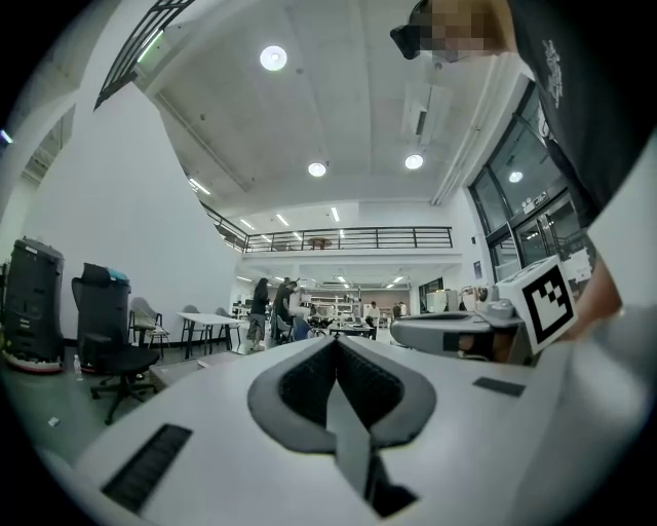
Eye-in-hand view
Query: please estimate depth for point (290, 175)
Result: 216.5 in
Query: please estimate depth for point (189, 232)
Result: 85.4 in
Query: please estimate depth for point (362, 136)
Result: 151.0 in
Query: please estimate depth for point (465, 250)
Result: 144.4 in
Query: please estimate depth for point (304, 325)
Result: 102.1 in
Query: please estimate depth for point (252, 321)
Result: 118.8 in
